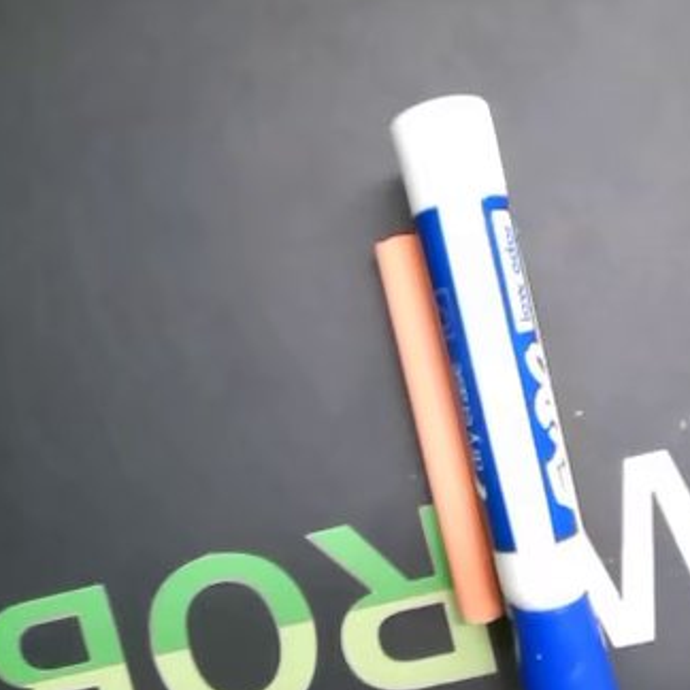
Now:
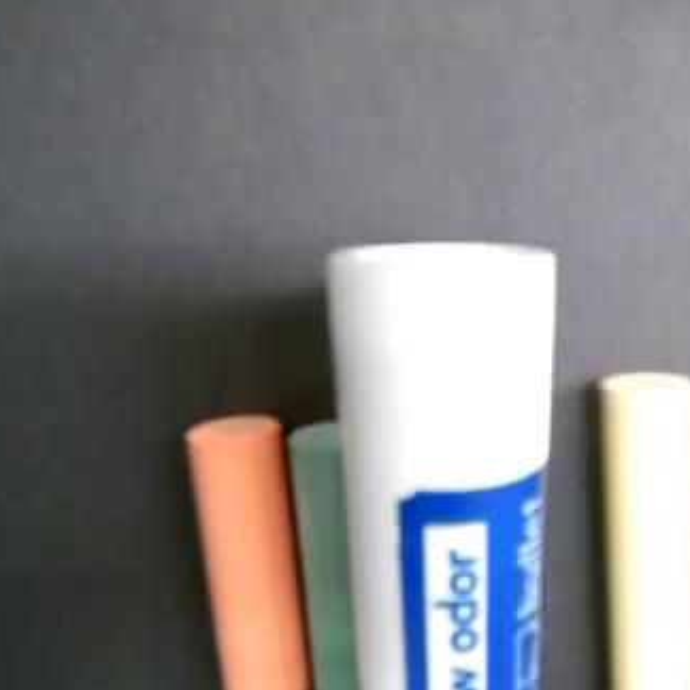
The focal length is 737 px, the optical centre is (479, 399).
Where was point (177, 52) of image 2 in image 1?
[357, 67]
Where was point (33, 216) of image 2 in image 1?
[296, 157]
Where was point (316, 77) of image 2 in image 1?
[421, 64]
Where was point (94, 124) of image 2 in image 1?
[322, 108]
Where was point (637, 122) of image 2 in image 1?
[577, 52]
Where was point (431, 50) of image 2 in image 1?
[472, 40]
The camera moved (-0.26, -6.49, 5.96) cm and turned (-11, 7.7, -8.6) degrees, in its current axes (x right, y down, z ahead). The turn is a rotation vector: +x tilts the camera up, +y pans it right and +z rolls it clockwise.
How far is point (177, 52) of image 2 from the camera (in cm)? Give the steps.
In image 1: (357, 67)
Lens distortion: small
Corrected for the turn = (357, 67) rotated by (11, -7.7, 8.6) degrees = (302, -161)
Parallax in y = -161 − 52 = -213 px
Pixels from centre = -161 − 399 = -560 px
Depth = (focal length × move down − pixels from centre × move ahead) ÷ parallax = (737 × (-6.49) − (-560) × 5.96) ÷ (-213) = (-4783.13 − (-3337.6)) ÷ (-213) = -1445.53 ÷ (-213) = 6.8 cm
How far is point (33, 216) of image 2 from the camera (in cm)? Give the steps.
In image 1: (296, 157)
Lens distortion: small
Corrected for the turn = (296, 157) rotated by (11, -7.7, 8.6) degrees = (220, -65)
Parallax in y = -65 − 216 = -281 px
Pixels from centre = -65 − 399 = -464 px
Depth = (focal length × move down − pixels from centre × move ahead) ÷ parallax = (737 × (-6.49) − (-464) × 5.96) ÷ (-281) = (-4783.13 − (-2765.44)) ÷ (-281) = -2017.69 ÷ (-281) = 7.2 cm
